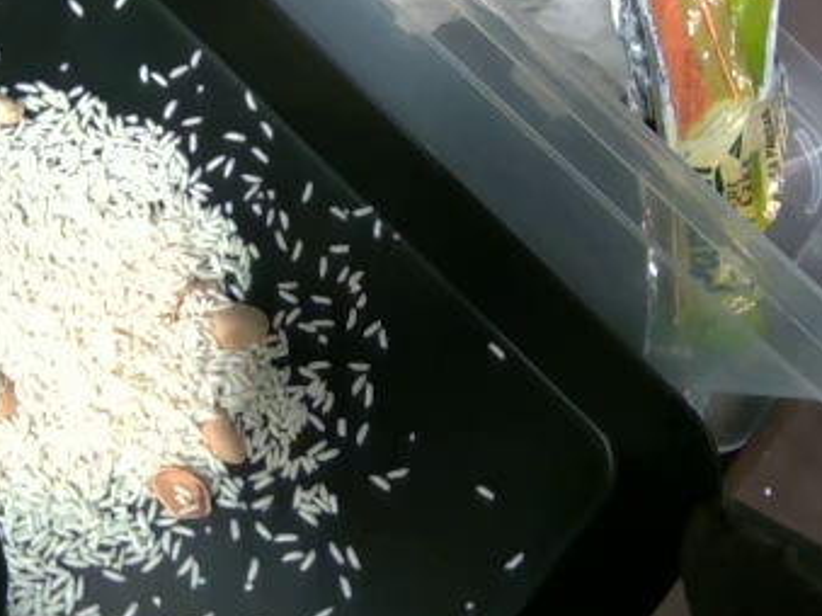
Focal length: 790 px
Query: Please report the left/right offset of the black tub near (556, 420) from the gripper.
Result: Approximately 7.0 cm right.
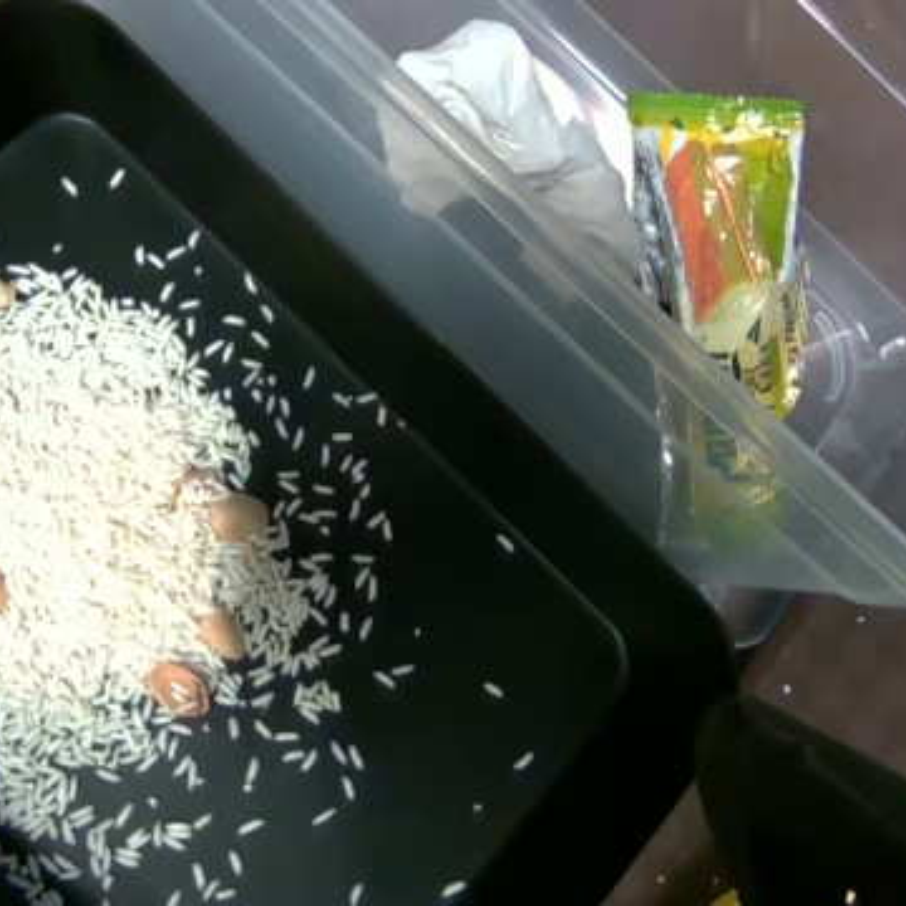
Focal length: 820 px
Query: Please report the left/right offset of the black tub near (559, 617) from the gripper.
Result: Approximately 6.8 cm right.
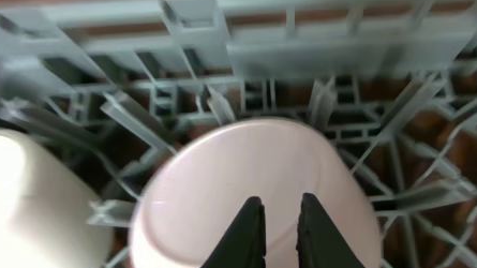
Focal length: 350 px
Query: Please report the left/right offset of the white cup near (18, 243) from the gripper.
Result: Approximately 11.0 cm left.
